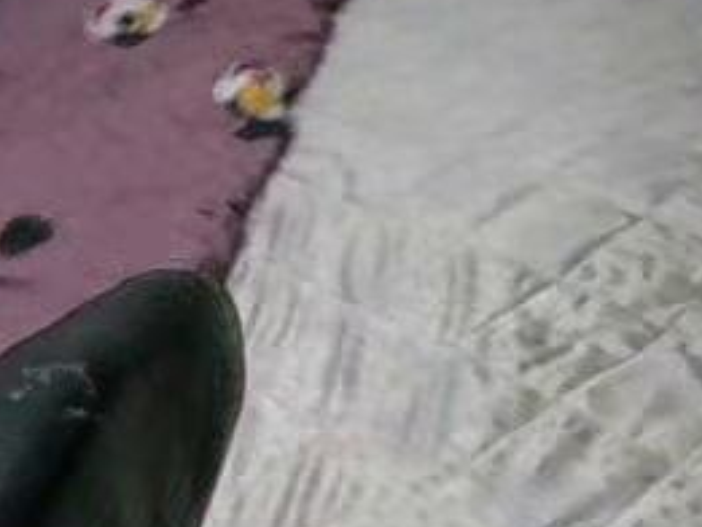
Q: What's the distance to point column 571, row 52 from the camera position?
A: 100.8 cm
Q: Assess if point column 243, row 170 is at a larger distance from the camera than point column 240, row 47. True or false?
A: false
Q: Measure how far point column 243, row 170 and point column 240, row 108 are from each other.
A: 9.4 cm
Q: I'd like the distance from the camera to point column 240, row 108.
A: 101.4 cm
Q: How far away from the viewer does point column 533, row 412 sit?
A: 61.8 cm
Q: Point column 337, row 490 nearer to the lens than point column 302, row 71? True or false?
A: true
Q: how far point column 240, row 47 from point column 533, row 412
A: 62.9 cm
